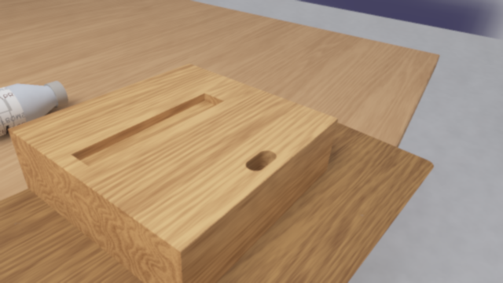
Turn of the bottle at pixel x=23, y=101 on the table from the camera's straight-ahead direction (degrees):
34 deg
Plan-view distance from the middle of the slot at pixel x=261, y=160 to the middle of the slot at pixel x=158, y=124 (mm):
103 mm
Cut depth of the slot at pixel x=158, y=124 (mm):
9 mm
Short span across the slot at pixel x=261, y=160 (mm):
15 mm
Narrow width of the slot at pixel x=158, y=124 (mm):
27 mm
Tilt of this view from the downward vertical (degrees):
57 deg
